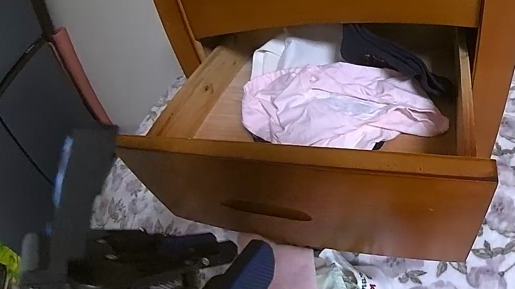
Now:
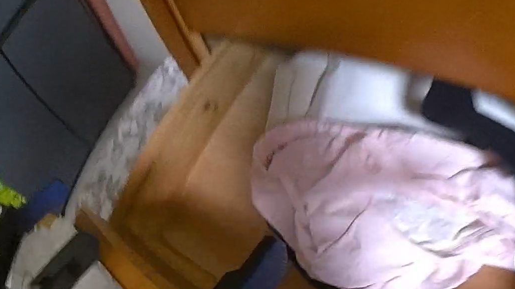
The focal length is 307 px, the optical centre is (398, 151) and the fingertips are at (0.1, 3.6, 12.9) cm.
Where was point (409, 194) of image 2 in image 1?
[339, 93]
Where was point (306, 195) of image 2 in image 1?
[277, 101]
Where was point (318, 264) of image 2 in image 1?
[286, 137]
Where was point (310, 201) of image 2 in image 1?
[279, 105]
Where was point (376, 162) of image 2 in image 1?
[316, 76]
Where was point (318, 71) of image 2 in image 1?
[280, 51]
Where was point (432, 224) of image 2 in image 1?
[355, 106]
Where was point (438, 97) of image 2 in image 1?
[347, 40]
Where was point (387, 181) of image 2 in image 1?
[324, 87]
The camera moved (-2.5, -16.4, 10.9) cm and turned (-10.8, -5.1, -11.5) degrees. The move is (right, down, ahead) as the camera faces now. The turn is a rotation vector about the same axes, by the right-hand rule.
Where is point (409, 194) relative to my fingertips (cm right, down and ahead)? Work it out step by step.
Same point in image 1: (339, 93)
Lens distortion: small
With the camera's turn undone = (339, 93) rotated by (10.8, 5.1, 11.5) degrees = (383, 23)
Disparity in y = 23 - 194 = -171 px
Pixels from centre = 23 - 151 = -128 px
Depth = (focal length * move down - pixels from centre * move ahead) / disparity = (307 * (-16.4) - (-128) * 10.9) / (-171) = (-5034.8 - (-1395.2)) / (-171) = -3639.6 / (-171) = 21.3 cm
Right of the camera = (x - centre x) * depth / focal length = (409 - 398) * 21.3 / 307 = 0.8 cm
Down from the camera = (y - centre y) * depth / focal length = (194 - 151) * 21.3 / 307 = 3.0 cm
Offset = (right, down, depth) - fingertips = (0.8, 3.0, 21.3) - (0.1, 3.6, 12.9) = (0.7, -0.6, 8.4) cm
Would closing now pinch that exact spot? no
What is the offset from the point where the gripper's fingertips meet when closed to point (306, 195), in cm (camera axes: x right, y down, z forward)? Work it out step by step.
Same point in image 1: (277, 101)
Lens distortion: small
With the camera's turn undone = (277, 101) rotated by (10.8, 5.1, 11.5) degrees = (320, 20)
Disparity in y = 20 - 195 = -175 px
Pixels from centre = 20 - 151 = -131 px
Depth = (focal length * move down - pixels from centre * move ahead) / disparity = (307 * (-16.4) - (-131) * 10.9) / (-175) = (-5034.8 - (-1427.9)) / (-175) = -3606.9 / (-175) = 20.6 cm
Right of the camera: about -6.4 cm
Down from the camera: about 3.0 cm
Offset = (right, down, depth) - fingertips = (-6.4, 3.0, 20.6) - (0.1, 3.6, 12.9) = (-6.5, -0.6, 7.7) cm
Would closing now pinch that exact spot? no
